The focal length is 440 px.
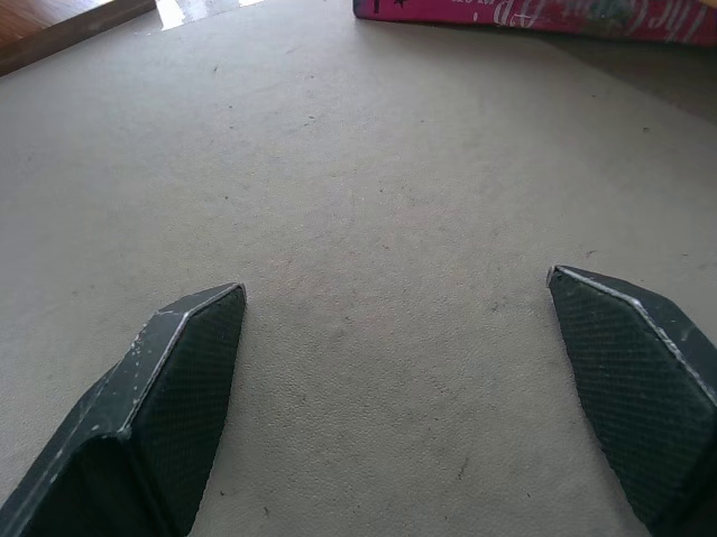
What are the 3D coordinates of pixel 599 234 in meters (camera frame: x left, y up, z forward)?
(-0.060, 0.008, 0.109)

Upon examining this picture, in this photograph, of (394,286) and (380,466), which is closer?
(380,466)

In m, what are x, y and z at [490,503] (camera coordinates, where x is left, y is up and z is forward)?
(-0.023, -0.041, 0.075)

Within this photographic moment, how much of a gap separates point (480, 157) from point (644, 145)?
0.160 feet

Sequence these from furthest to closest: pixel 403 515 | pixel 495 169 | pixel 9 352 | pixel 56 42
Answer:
pixel 56 42, pixel 495 169, pixel 9 352, pixel 403 515

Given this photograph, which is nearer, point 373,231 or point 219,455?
point 219,455

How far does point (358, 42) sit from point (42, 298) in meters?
0.146

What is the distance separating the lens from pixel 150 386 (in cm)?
6.1

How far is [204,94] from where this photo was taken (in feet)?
0.525

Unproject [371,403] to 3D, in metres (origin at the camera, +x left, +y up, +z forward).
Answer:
(-0.003, -0.027, 0.088)

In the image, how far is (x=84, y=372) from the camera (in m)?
0.094

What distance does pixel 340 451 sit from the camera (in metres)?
0.083

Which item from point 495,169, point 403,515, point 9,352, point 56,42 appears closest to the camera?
point 403,515

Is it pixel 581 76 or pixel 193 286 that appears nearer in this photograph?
pixel 193 286

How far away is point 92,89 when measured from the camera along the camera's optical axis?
0.170m

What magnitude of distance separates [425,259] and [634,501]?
0.062 metres

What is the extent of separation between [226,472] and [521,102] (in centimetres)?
13.7

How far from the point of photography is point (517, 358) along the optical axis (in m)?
0.091

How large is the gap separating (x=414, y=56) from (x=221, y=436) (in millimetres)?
149

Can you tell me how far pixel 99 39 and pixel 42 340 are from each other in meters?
0.163

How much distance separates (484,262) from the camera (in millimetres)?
106

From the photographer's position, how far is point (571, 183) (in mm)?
121

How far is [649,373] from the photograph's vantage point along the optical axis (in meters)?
0.066
